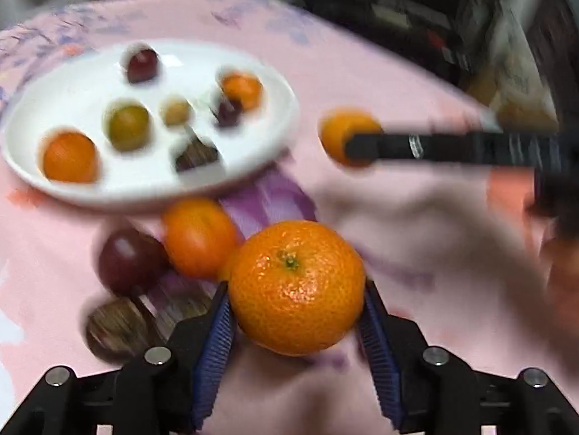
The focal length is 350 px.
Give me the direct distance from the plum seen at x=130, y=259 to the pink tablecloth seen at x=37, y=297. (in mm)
approximately 70 millimeters
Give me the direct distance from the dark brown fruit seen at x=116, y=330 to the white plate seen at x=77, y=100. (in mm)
approximately 250 millimeters
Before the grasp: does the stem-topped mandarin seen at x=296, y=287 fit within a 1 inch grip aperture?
no
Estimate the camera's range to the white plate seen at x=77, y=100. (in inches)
approximately 10.8 inches
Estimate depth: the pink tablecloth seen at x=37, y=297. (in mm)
approximately 149 millimeters
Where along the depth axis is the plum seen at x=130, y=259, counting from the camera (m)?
approximately 0.151 meters
